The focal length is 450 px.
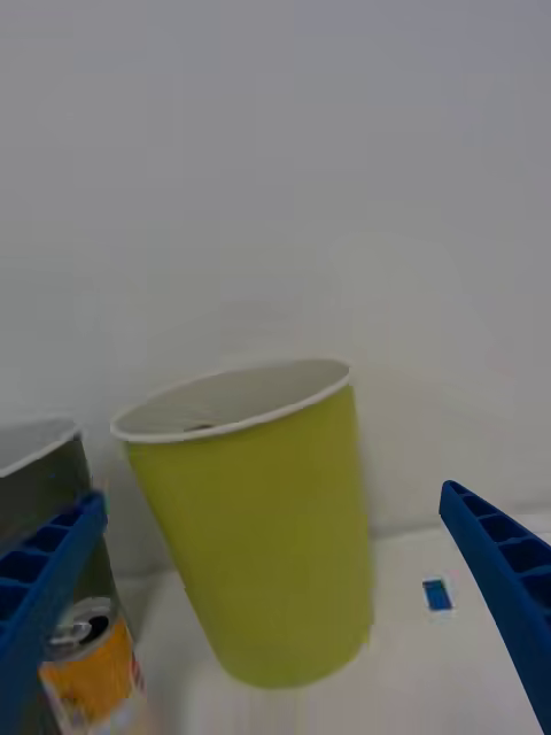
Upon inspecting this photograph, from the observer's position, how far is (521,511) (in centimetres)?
51.0

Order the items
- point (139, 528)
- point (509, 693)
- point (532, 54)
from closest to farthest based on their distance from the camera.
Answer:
1. point (509, 693)
2. point (532, 54)
3. point (139, 528)

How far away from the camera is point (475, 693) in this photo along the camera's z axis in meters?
0.318

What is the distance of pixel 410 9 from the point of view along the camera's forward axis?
1.308ft

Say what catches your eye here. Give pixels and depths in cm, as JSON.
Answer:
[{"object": "orange can", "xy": [94, 670], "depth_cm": 26.1}, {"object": "light green bin", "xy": [264, 530], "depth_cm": 31.1}, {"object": "gray bin", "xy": [45, 482], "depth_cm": 32.8}]

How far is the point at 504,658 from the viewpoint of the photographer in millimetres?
339

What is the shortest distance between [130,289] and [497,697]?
466mm

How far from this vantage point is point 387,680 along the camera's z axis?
0.343 m

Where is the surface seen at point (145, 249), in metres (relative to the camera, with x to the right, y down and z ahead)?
(-0.132, -0.122, 0.461)

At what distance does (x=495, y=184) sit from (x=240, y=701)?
19.96 inches

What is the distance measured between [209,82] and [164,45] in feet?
0.168

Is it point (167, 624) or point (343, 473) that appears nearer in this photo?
point (343, 473)

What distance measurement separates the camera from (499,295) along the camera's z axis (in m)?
0.453

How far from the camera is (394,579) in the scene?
0.450 meters

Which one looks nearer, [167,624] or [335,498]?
[335,498]

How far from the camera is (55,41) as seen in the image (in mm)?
416

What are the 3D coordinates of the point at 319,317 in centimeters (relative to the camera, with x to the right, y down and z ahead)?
(4.8, -5.3, 46.9)

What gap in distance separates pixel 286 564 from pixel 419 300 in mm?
287
